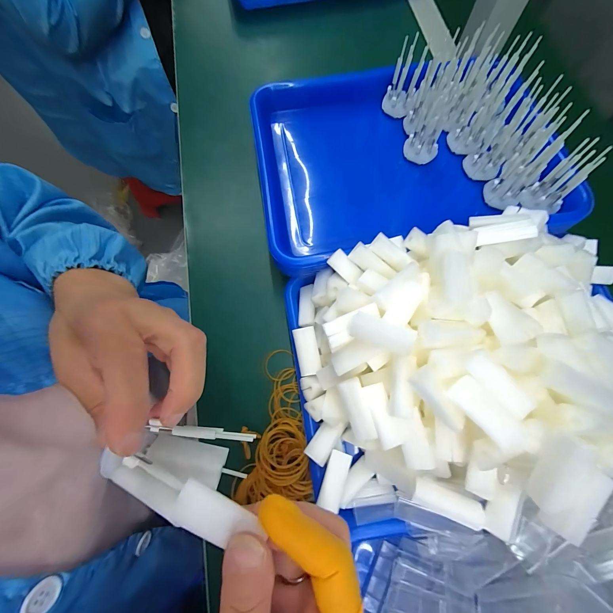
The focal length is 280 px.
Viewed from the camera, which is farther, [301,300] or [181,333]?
[301,300]

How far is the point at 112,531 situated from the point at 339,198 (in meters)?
0.48

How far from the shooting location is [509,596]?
19.8cm

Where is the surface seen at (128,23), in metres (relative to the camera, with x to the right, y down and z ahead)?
(-0.387, -0.615, 0.620)

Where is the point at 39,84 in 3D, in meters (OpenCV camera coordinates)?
(-0.642, -0.535, 0.685)

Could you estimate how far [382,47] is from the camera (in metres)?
0.53

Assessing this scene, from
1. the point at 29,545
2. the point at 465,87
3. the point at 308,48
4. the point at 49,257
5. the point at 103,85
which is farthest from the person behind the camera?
the point at 103,85

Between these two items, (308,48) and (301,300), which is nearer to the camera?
(301,300)

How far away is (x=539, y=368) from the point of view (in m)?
0.19

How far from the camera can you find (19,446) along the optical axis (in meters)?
0.19

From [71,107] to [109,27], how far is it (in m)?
0.25

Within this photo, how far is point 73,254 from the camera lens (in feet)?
0.76

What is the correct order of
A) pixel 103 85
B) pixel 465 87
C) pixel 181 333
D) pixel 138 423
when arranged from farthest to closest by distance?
pixel 103 85
pixel 465 87
pixel 181 333
pixel 138 423

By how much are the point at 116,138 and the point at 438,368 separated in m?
1.01

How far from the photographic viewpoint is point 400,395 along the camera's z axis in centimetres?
20.6

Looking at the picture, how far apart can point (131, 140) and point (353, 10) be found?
2.148 feet

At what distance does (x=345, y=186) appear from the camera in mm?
453

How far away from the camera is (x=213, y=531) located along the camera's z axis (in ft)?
0.43

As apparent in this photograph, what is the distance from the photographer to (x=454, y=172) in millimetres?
354

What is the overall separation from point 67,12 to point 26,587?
844mm

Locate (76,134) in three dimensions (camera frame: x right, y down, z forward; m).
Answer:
(-0.681, -0.507, 0.842)

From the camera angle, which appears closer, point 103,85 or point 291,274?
point 291,274

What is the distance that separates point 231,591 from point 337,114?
18.09 inches
